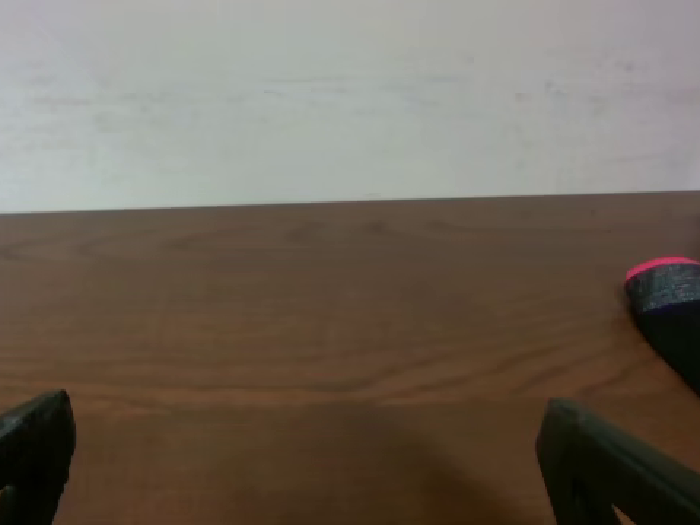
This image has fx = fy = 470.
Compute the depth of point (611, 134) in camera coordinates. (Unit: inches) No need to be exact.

24 in

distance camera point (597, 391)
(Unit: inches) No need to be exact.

14 in

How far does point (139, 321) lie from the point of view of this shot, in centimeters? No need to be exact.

39 cm

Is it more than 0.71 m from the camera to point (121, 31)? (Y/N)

N

